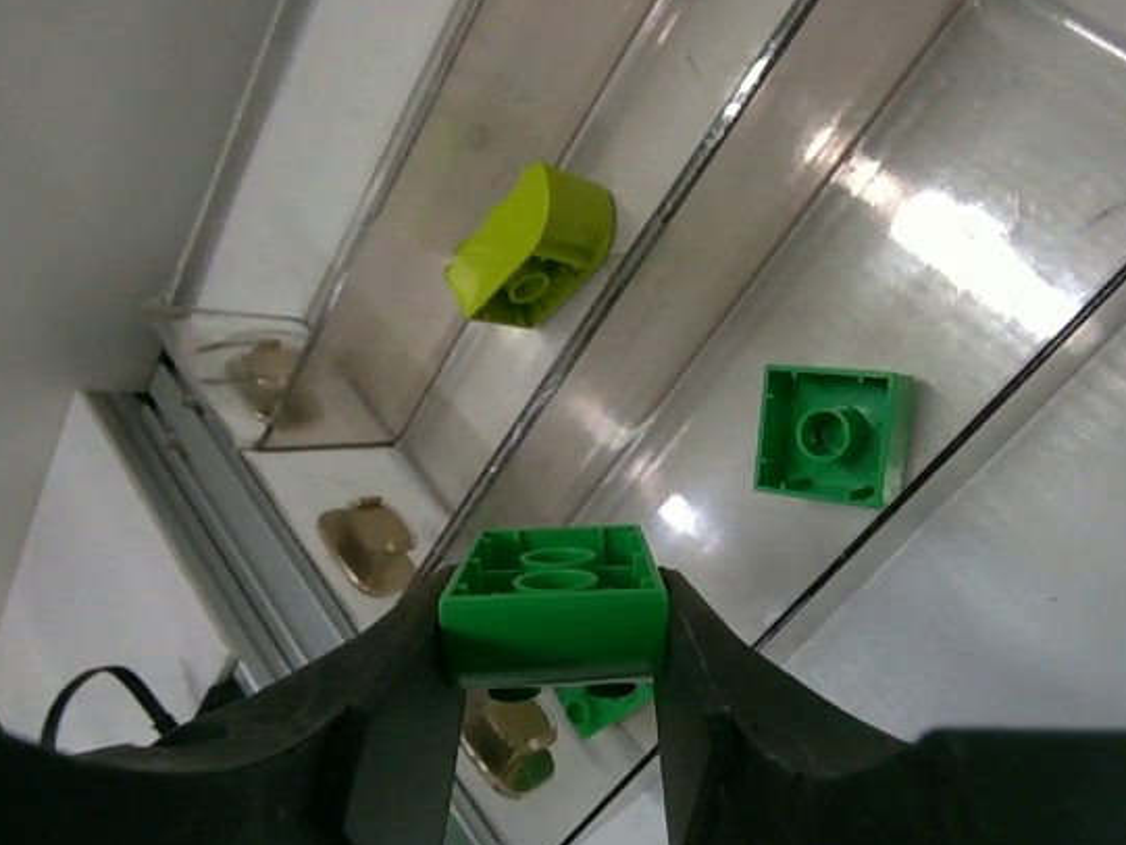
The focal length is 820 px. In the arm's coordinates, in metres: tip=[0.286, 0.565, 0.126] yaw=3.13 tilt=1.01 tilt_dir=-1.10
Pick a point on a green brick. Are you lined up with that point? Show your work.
Green brick: at (548, 604)
Spot straight below the gripper: (782, 546)
Error right in the picture ≈ 0.019 m, ignoring height (the point only appears left of the landing spot because of the viewpoint)
Error up in the picture ≈ 0.003 m
Picture right, in the arm's axes = (cos(yaw), sin(yaw)) = (cos(3.13), sin(3.13)) = (-1.000, 0.012)
Picture up, in the arm's axes = (-sin(yaw), cos(yaw)) = (-0.012, -1.000)
Move = error right × picture right + error up × picture up = 0.019 × (-1.000, 0.012) + 0.003 × (-0.012, -1.000) = (-0.019, -0.003) m
Target = tip + move = (0.286, 0.565) + (-0.019, -0.003) = (0.267, 0.562) m
Length of the move = √((-0.019)² + (-0.003)²) = 0.019 m
Lined up (within 0.02 m)? 0.019 < 0.02, so yes
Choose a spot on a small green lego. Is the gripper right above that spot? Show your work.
Small green lego: at (544, 240)
Spot straight below the gripper: (782, 546)
Error right in the picture ≈ -0.055 m
Error up in the picture ≈ 0.085 m
Picture right, in the arm's axes = (cos(yaw), sin(yaw)) = (cos(3.13), sin(3.13)) = (-1.000, 0.012)
Picture up, in the arm's axes = (-sin(yaw), cos(yaw)) = (-0.012, -1.000)
Move = error right × picture right + error up × picture up = -0.055 × (-1.000, 0.012) + 0.085 × (-0.012, -1.000) = (0.054, -0.086) m
Target = tip + move = (0.286, 0.565) + (0.054, -0.086) = (0.340, 0.479) m
Length of the move = √(0.054² + (-0.086)²) = 0.102 m
Lined up (within 0.02 m)? 0.102 ≥ 0.02, so no
